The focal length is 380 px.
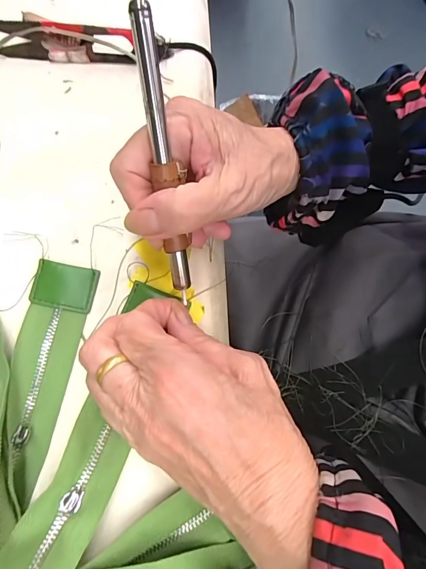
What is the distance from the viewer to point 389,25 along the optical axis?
1.073m

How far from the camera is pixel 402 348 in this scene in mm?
294

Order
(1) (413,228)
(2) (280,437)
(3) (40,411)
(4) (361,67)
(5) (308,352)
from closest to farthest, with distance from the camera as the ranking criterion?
(2) (280,437), (3) (40,411), (5) (308,352), (1) (413,228), (4) (361,67)

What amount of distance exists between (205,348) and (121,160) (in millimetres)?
97

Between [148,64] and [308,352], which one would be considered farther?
[308,352]

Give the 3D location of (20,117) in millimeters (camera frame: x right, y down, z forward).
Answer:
(-128, -110, 252)

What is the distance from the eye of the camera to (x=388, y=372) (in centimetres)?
29.4

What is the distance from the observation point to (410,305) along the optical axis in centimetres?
31.4

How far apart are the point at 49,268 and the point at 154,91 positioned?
0.115 meters

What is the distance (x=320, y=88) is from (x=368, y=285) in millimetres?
169

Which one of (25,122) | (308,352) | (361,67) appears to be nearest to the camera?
(25,122)

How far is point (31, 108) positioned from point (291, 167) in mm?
181

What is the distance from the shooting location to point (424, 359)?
0.940 feet

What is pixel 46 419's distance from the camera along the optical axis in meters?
0.200

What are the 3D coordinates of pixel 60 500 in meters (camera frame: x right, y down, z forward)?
(-0.070, 0.100, 0.170)

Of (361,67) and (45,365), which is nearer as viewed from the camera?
(45,365)

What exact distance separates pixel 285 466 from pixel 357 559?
0.037m

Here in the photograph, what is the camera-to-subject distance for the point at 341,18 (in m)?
1.022

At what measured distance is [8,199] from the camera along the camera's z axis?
0.237 meters

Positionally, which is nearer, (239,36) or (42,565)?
(42,565)

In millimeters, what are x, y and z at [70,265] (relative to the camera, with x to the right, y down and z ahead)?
(-85, -11, 222)

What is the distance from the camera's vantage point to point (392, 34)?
3.568ft

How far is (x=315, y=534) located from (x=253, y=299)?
21.6cm
